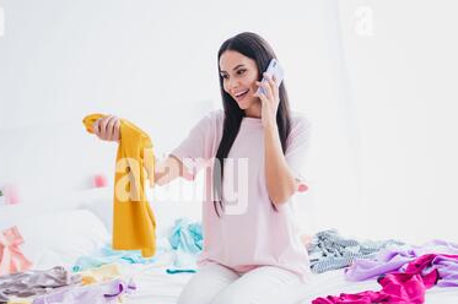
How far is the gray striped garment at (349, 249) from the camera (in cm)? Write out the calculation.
Edges: (309, 262), (404, 242)
True size: about 37.7 cm
Apparent size = sqrt((404 - 309)^2 + (262 - 242)^2) = 97 px
Focal length: about 590 px
Distance = focal length * true size / apparent size = 590 * 37.7 / 97 = 229.3 cm
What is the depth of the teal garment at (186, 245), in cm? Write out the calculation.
Edges: (185, 218), (183, 272)
True size: about 25.6 cm
Apparent size = sqrt((185 - 183)^2 + (272 - 218)^2) = 54 px
Distance = focal length * true size / apparent size = 590 * 25.6 / 54 = 279.7 cm
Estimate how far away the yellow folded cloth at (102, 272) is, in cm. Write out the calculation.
Edges: (80, 278), (119, 269)
True size: about 16.6 cm
Apparent size = sqrt((119 - 80)^2 + (278 - 269)^2) = 40 px
Distance = focal length * true size / apparent size = 590 * 16.6 / 40 = 244.8 cm
